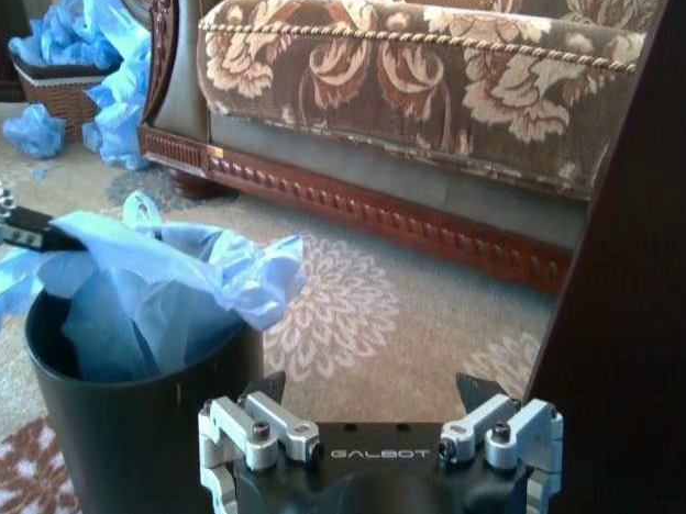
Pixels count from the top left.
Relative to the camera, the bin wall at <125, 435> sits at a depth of 31.5 cm.
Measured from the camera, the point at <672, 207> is 37.5 cm away.
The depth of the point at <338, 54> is 74.9 cm.
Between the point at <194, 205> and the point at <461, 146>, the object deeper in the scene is the point at <194, 205>.
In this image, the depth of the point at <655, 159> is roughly 37.4 cm.
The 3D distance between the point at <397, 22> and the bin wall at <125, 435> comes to 68.3 cm.
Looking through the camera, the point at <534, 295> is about 92.0 cm away.
